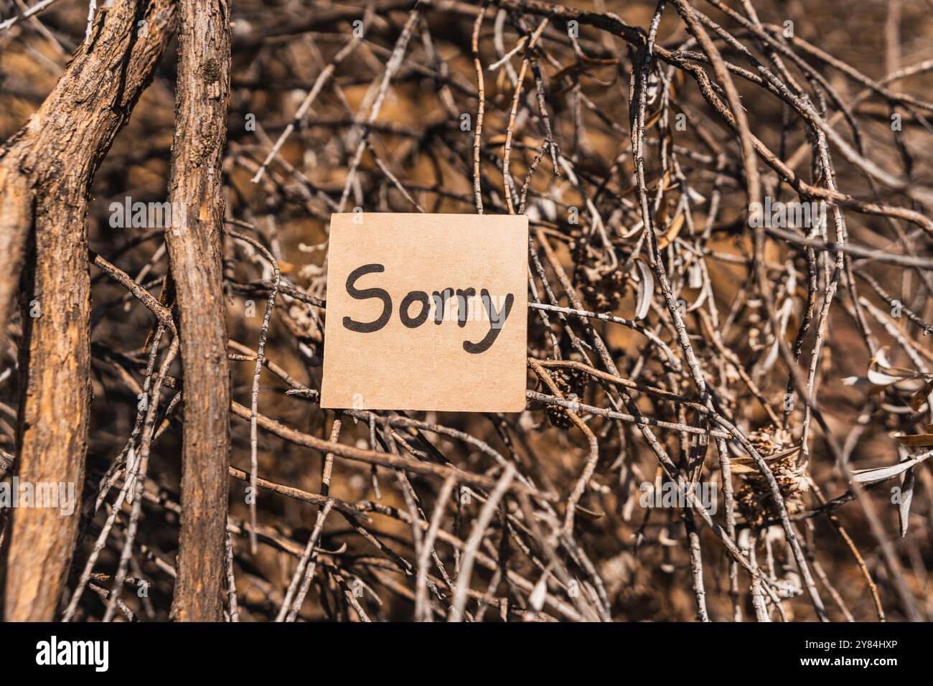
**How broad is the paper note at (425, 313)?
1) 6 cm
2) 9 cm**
2)

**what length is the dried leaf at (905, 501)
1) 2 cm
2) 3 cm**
2)

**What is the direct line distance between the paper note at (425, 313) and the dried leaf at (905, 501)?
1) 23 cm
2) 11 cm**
1)

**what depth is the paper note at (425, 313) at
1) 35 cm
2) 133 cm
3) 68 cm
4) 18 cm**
1)

